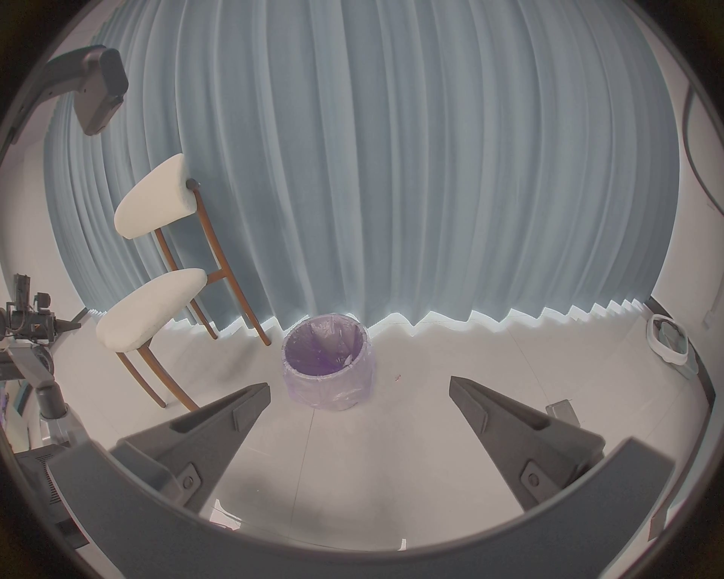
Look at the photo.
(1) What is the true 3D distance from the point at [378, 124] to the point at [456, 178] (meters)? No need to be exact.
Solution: ~0.30 m
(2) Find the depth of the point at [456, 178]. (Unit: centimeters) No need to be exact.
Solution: The depth is 55 cm.
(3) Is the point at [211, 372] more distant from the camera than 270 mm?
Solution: Yep.
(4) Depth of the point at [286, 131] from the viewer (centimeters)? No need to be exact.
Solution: The depth is 45 cm.
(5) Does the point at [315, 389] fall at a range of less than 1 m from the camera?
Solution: Yep.
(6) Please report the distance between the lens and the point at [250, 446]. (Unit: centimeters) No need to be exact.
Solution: Roughly 43 cm from the viewpoint.
